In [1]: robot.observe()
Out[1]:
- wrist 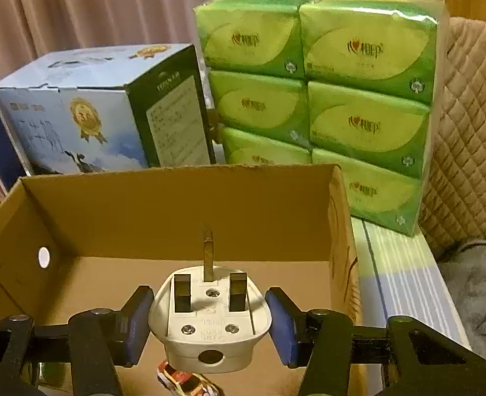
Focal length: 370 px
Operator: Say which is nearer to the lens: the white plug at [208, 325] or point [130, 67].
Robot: white plug at [208, 325]
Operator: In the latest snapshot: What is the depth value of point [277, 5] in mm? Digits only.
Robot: 327
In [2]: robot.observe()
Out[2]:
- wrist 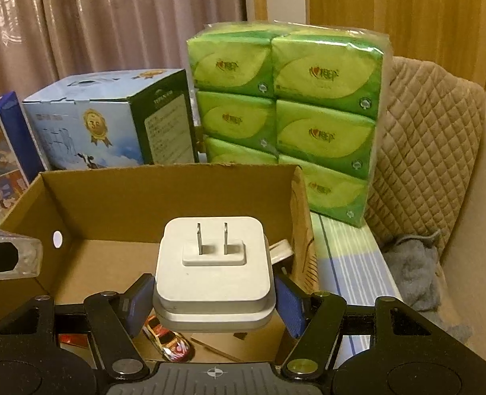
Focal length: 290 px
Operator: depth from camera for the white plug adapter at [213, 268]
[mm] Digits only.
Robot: 127
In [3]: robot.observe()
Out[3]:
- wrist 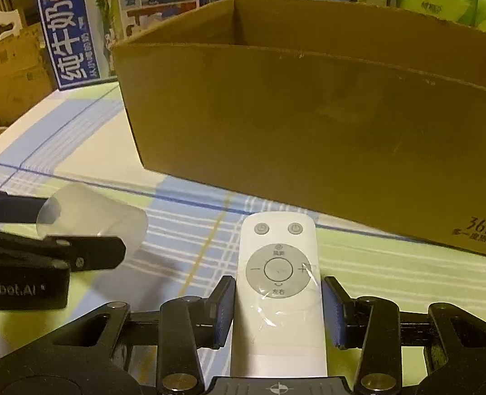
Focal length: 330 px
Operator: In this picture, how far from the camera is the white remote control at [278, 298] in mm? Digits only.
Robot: 132
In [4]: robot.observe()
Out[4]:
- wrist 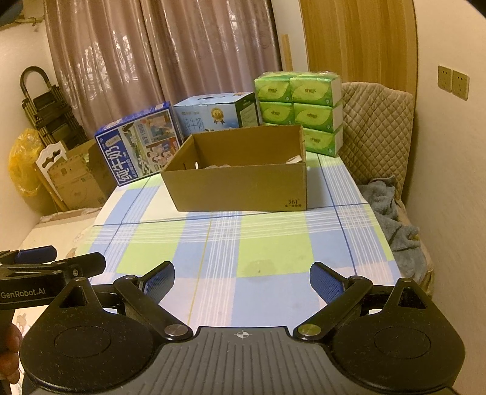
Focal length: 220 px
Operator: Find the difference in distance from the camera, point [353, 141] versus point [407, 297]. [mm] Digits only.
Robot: 705
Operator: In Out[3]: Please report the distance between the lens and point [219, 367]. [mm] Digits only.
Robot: 168
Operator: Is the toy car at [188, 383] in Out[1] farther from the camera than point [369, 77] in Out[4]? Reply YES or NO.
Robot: NO
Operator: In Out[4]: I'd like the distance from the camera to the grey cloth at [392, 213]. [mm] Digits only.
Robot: 767
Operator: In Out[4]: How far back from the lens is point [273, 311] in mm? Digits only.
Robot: 344
